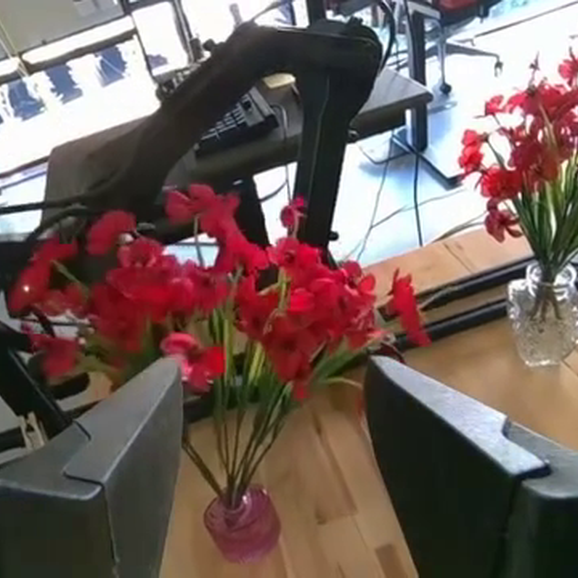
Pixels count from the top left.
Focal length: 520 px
Input: Report the distance the pink vase lies ahead of the fingertips along the gripper's heading.
Output: 28.9 centimeters
Input: What is the two-direction offset between the gripper axis and the pink vase?
Output: left by 0.6 centimeters, then down by 33.0 centimeters
